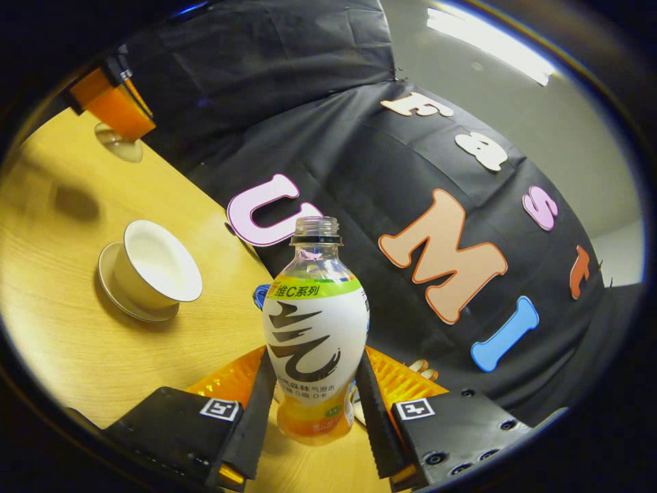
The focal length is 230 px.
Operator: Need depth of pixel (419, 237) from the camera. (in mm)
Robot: 656 mm
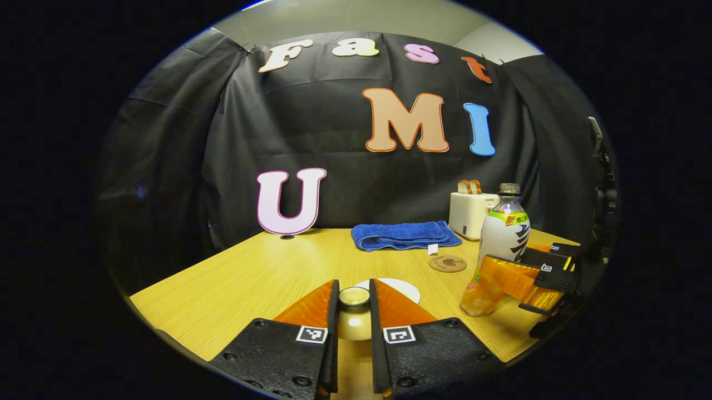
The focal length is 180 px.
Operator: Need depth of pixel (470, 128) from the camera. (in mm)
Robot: 610 mm
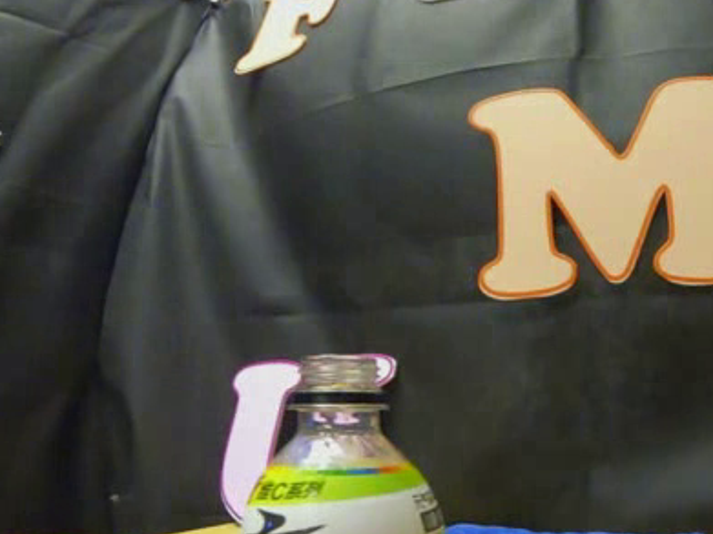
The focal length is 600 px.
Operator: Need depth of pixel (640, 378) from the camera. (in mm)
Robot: 608 mm
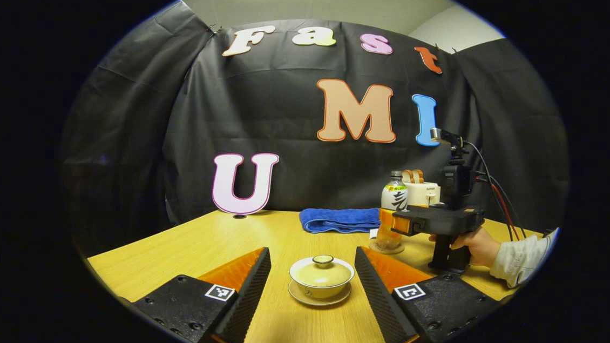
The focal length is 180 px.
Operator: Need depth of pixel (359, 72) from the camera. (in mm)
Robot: 688 mm
